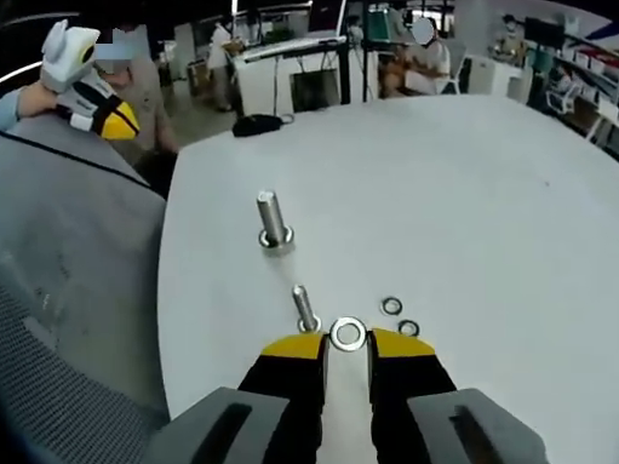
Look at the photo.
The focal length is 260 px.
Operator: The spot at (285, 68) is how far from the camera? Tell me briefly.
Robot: Close to 1.81 m.
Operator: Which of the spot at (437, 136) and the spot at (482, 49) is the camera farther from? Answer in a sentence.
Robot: I think the spot at (482, 49).
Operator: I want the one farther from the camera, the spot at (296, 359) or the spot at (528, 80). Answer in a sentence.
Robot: The spot at (528, 80) sits farther back.
